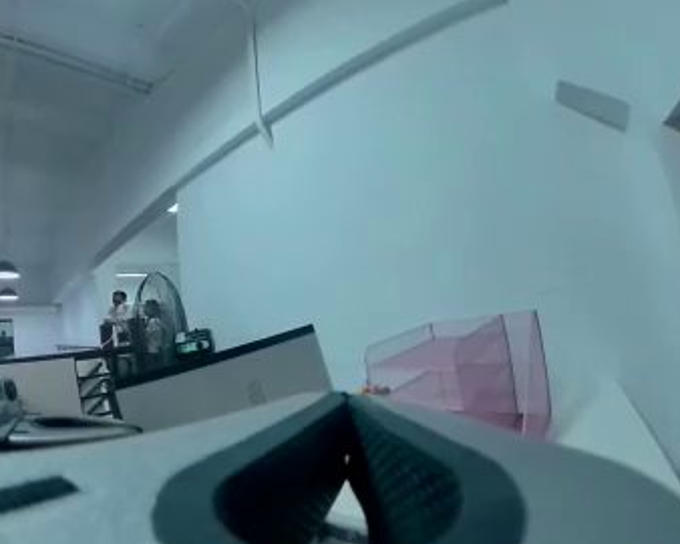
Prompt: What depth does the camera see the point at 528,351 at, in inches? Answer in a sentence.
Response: The depth is 26.9 inches.

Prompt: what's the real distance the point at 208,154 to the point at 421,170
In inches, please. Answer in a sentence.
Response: It's about 52.9 inches.

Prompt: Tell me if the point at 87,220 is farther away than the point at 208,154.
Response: Yes

